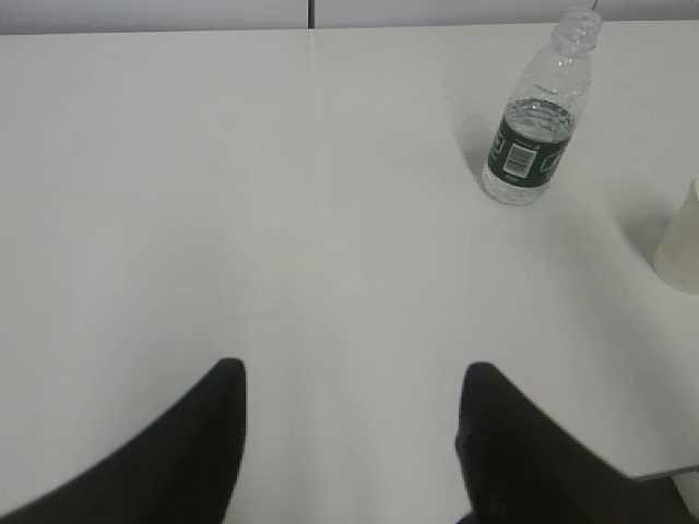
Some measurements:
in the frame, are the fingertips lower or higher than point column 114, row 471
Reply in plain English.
The fingertips are higher in the frame.

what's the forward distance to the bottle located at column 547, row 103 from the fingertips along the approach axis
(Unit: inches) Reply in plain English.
Around 13.1 inches forward.

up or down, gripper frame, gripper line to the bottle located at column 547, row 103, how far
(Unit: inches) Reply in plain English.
Moving 1.0 inches up aligns it.

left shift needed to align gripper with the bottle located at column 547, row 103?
No

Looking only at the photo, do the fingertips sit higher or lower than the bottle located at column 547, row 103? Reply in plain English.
The fingertips are lower in the photo.

